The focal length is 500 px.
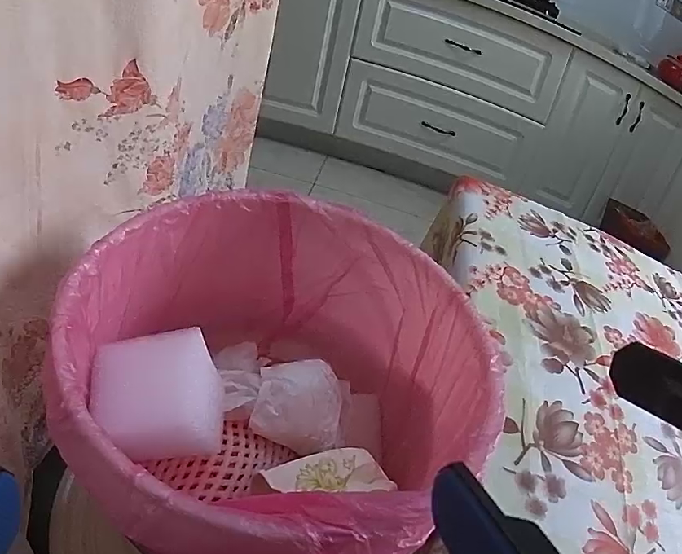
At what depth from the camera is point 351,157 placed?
1915 mm

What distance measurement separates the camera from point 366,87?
1734 millimetres

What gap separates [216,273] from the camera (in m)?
0.351

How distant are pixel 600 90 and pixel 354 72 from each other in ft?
2.949

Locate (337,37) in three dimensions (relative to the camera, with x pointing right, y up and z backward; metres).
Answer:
(0.026, 0.839, -1.635)

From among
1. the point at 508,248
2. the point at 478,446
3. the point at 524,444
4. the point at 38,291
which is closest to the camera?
the point at 478,446

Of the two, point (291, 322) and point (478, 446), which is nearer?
point (478, 446)

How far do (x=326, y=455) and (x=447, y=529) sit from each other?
22.0 cm

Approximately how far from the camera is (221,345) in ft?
1.281

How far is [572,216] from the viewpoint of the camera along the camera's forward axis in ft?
6.057

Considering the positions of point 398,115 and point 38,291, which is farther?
point 398,115

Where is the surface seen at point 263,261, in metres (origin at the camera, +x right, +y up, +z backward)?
(-0.056, 0.012, -0.361)

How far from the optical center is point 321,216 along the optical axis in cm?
34.0

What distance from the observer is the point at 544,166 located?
1763 millimetres

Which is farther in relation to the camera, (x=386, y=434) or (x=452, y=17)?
(x=452, y=17)

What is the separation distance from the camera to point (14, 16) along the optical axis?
198 mm

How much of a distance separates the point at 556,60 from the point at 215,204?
164.6 cm

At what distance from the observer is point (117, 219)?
0.378m

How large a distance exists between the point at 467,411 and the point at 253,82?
0.511m

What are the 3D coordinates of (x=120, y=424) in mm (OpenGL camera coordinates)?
(-117, -79, -242)

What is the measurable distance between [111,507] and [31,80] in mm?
234

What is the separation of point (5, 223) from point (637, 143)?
1.971 m

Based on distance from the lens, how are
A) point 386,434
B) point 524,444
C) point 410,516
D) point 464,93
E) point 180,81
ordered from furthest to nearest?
point 464,93, point 180,81, point 386,434, point 524,444, point 410,516
